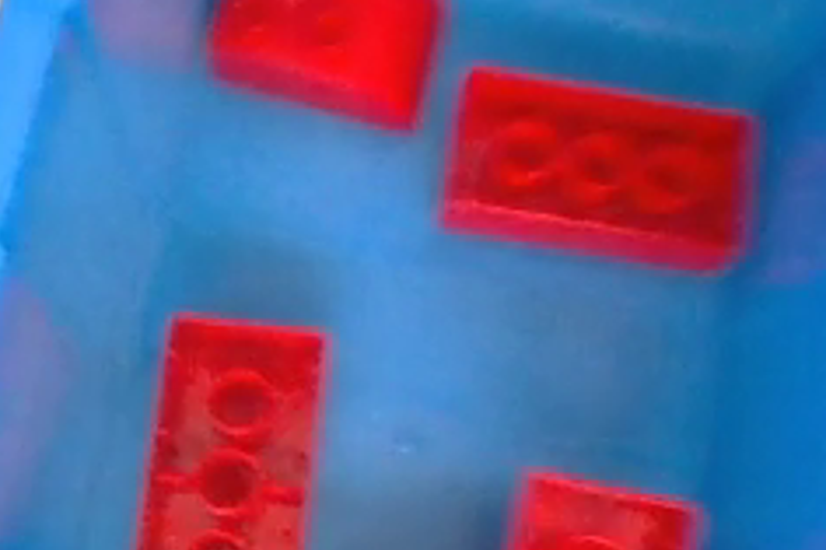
Suppose someone pokes the shiny red bricks so it slides left in the picture; does it go toward the centre or away from the centre of the frame? toward the centre
With sorted(objs, key=lambda o: o.x), would the shiny red bricks appear before or after a detection at the image's centre column? after
